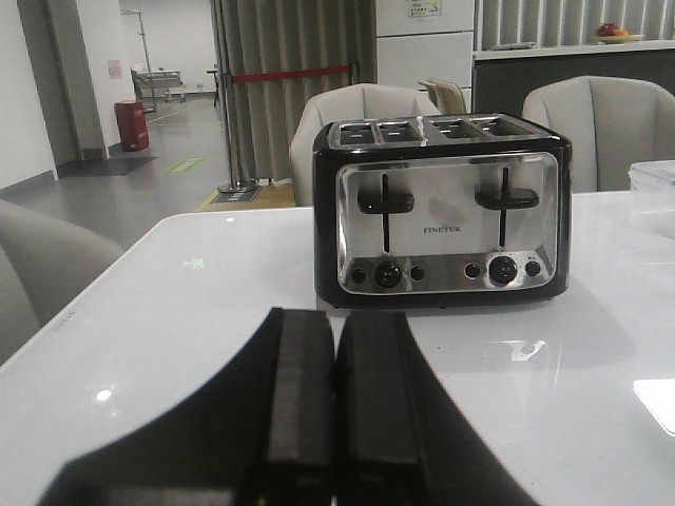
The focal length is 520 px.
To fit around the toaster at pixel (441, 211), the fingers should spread 24.9 centimeters.
